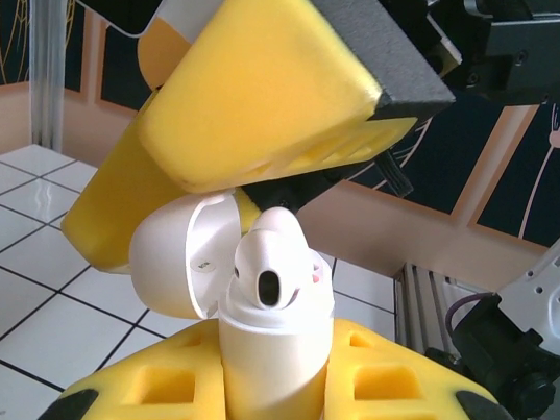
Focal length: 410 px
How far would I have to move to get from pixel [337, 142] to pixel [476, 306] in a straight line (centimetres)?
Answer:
Approximately 39cm.
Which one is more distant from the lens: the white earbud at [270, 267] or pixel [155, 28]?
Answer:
Looks like pixel [155, 28].
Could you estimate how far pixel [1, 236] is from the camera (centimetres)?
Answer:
It's roughly 51cm from the lens.
